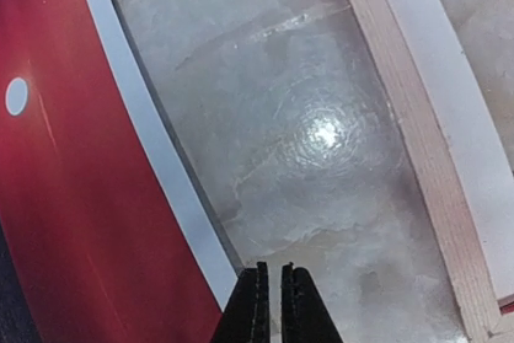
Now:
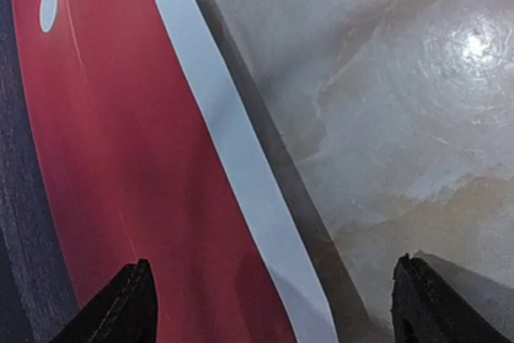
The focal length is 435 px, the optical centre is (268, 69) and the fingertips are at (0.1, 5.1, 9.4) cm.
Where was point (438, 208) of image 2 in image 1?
[303, 245]
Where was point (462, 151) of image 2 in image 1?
[315, 217]
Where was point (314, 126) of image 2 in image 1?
[233, 202]
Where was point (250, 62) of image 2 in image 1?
[194, 162]
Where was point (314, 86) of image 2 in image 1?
[234, 180]
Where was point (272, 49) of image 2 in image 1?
[209, 156]
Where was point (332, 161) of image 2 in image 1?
[244, 222]
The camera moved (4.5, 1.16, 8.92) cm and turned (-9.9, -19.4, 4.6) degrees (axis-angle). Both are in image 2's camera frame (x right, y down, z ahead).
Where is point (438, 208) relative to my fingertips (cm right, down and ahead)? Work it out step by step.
Match in image 1: (303, 245)
Lens distortion: too large to triangulate
Depth ≈ 9.3 cm
Right of the camera ≈ 4.0 cm
Down from the camera ≈ 3.3 cm
From the fingertips = (right, down, depth) - fingertips = (4.0, 3.3, 9.3) - (0.1, 5.1, 9.4) = (3.9, -1.8, -0.1) cm
Is that point where the fingertips would close? maybe
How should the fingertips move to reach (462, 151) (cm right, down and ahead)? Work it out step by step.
Match in image 1: (315, 217)
Lens distortion: too large to triangulate
Depth ≈ 9.1 cm
Right of the camera ≈ 4.4 cm
Down from the camera ≈ 1.9 cm
From the fingertips = (right, down, depth) - fingertips = (4.4, 1.9, 9.1) - (0.1, 5.1, 9.4) = (4.3, -3.2, -0.3) cm
Is that point where the fingertips would close? no
